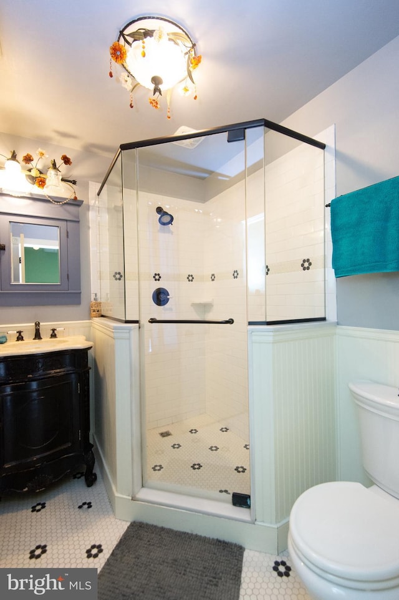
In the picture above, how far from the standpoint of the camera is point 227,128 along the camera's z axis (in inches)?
54.1

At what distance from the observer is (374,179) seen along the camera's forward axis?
130 centimetres

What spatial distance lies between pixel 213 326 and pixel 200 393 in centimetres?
65

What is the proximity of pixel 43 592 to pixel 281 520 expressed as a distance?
1.07 meters

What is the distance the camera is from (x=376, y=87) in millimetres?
1288

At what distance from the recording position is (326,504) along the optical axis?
0.92 m

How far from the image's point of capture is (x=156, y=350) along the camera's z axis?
2008 mm

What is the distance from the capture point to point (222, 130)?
1384mm

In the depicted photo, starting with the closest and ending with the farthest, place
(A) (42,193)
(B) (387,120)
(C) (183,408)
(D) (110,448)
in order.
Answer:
(B) (387,120) < (D) (110,448) < (A) (42,193) < (C) (183,408)

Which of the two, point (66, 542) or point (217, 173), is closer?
point (66, 542)

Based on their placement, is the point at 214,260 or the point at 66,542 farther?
the point at 214,260

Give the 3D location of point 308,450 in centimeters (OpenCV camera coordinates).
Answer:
(58, 80, 137)

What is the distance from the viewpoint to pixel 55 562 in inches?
47.1

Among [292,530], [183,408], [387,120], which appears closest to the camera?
[292,530]

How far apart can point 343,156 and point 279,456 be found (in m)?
1.63

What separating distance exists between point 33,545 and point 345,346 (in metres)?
1.92

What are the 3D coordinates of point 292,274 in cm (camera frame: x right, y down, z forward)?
(59, -16, 166)

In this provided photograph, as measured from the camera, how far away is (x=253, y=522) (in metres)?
1.26

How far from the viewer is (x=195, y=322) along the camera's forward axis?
2.08 metres

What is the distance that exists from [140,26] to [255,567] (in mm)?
2468

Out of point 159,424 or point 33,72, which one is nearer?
point 33,72

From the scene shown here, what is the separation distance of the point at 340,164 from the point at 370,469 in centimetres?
154

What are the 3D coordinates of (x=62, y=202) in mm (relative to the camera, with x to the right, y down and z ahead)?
(-1053, -747, 1979)
